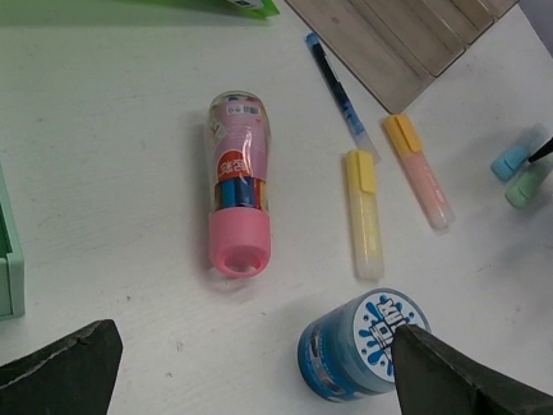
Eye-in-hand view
> Starting from the centre of the picture, which direction leads toward the orange-capped pink highlighter at (399, 125), left or right?
right
> Would shifting the gripper to the left, as the camera sees it, shrink its sideways misalignment with the yellow highlighter at (359, 161)?
no
